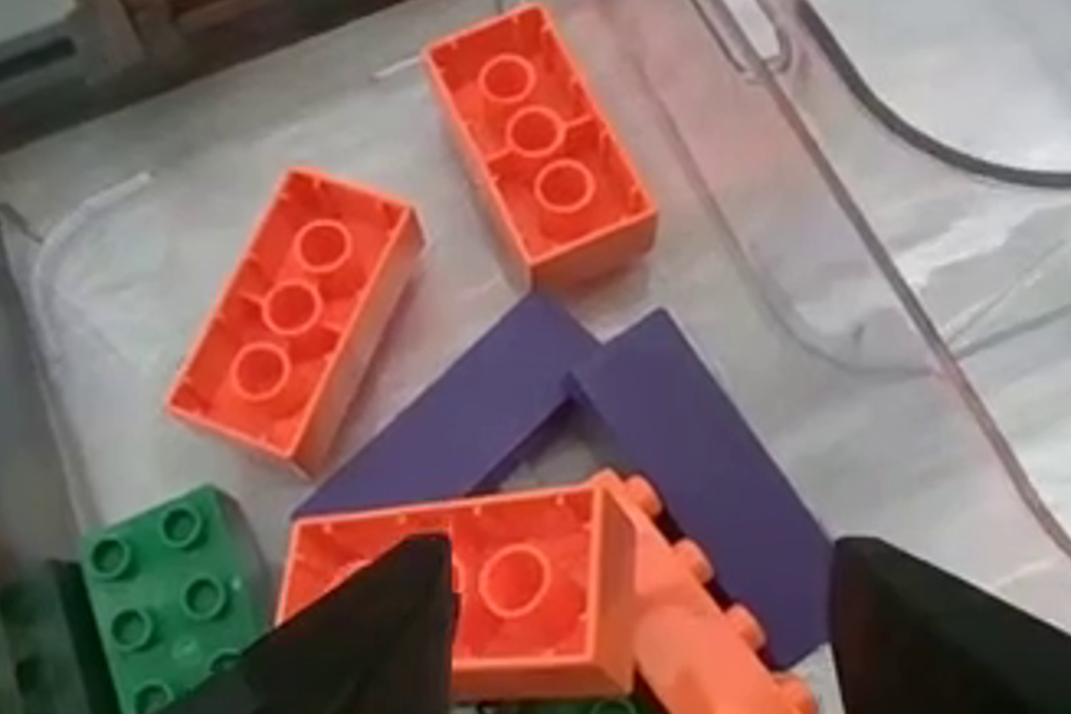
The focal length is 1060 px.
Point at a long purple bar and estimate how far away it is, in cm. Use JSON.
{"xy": [682, 440], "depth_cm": 22.0}
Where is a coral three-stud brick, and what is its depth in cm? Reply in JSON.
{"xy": [266, 381], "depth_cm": 23.8}
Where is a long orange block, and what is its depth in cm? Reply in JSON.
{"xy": [545, 542], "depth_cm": 18.2}
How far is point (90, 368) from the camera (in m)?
0.27
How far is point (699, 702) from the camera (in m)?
0.20
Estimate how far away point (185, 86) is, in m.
0.29
